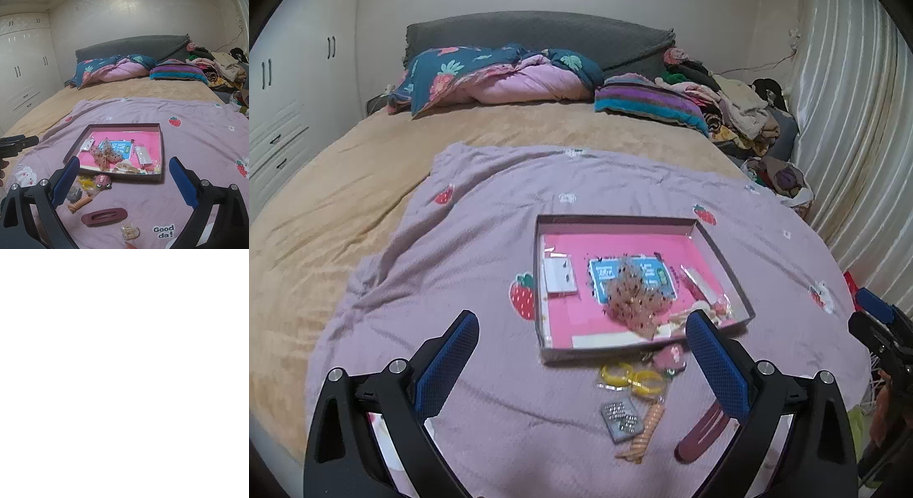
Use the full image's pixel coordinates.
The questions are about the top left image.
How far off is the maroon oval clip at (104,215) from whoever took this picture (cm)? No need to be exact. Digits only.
21

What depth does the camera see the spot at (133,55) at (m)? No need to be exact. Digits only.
1.25

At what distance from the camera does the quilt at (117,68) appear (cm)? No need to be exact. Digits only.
128

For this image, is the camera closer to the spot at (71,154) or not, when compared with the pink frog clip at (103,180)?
No.

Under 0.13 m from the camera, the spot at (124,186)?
No.

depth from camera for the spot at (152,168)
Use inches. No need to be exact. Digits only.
13

